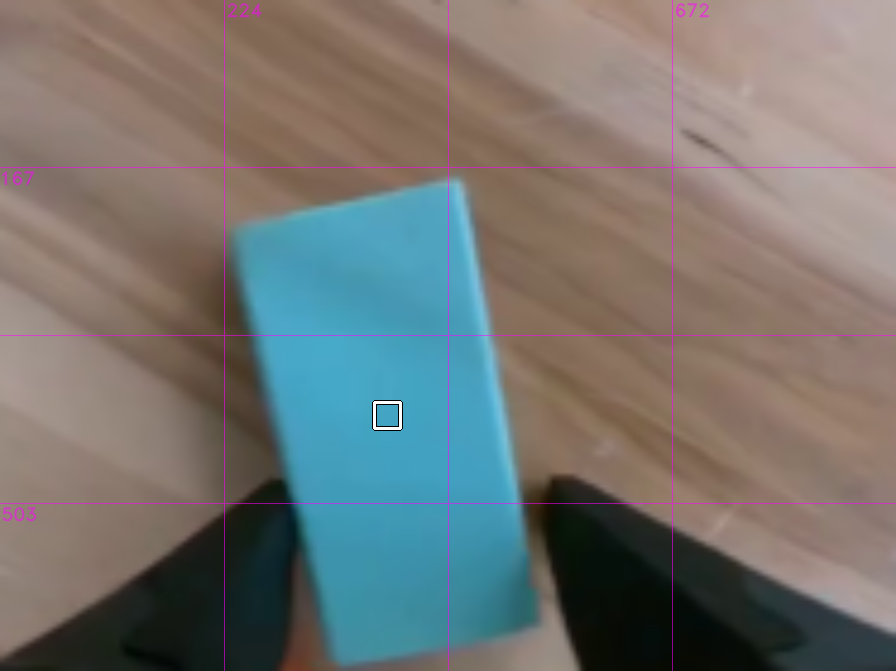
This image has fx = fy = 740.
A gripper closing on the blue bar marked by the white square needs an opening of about 3.0 cm.
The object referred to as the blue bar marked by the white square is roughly 6.0 cm long.
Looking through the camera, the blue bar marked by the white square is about 9.6 cm away.
